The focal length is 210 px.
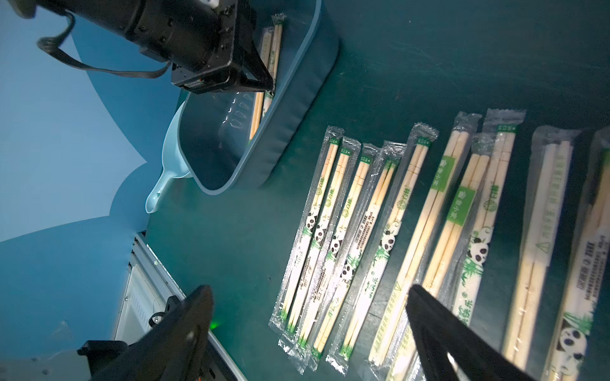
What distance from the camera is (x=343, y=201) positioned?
8.89 inches

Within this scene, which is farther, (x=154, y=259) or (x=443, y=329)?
(x=154, y=259)

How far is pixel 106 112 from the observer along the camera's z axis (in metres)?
0.405

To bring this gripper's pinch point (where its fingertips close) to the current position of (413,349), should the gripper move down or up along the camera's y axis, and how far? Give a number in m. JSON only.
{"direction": "down", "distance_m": 0.077}

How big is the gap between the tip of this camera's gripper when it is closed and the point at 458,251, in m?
0.140

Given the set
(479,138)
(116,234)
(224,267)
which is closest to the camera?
(479,138)

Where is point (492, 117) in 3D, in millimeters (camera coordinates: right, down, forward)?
(146, -47, 165)

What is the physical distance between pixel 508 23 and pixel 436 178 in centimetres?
12.3

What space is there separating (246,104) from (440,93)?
0.841 feet

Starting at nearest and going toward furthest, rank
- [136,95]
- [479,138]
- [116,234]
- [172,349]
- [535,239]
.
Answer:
[172,349] → [535,239] → [479,138] → [136,95] → [116,234]

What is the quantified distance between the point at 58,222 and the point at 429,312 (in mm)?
618

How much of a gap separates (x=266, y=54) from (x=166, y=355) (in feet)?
1.099

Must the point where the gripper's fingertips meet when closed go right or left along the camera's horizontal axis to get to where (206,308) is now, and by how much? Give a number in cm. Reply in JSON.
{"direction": "left", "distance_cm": 4.1}

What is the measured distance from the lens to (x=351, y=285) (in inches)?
8.32

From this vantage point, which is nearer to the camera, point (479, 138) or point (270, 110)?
point (479, 138)

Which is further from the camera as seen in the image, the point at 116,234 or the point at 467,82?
the point at 116,234

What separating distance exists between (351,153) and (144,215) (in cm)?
52.6

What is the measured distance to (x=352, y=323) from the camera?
0.679ft

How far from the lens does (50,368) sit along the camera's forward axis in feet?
0.669

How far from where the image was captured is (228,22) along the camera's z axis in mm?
185

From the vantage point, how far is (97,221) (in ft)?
1.488

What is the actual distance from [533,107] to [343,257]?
0.186m

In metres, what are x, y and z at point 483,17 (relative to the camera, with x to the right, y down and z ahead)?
(0.148, -0.127, 0.176)

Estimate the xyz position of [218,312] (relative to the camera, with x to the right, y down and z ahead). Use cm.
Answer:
(-12.7, 17.9, 31.7)

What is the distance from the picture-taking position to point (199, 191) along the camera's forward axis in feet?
1.252

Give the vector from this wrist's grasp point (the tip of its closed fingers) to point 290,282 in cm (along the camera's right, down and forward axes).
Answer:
(-1.6, 5.9, 15.7)

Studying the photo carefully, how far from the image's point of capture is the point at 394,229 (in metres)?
0.194
